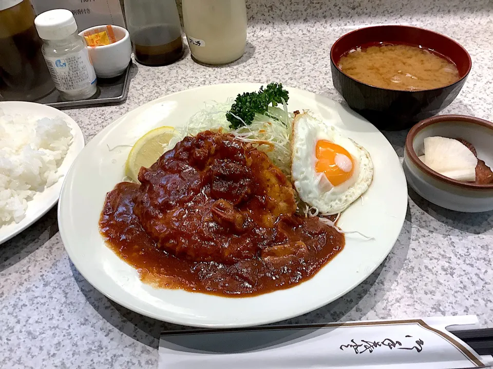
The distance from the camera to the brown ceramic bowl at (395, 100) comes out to 422 mm.
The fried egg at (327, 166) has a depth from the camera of 405 mm.
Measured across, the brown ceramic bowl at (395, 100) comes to 117 mm.
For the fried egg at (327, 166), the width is 82 mm.
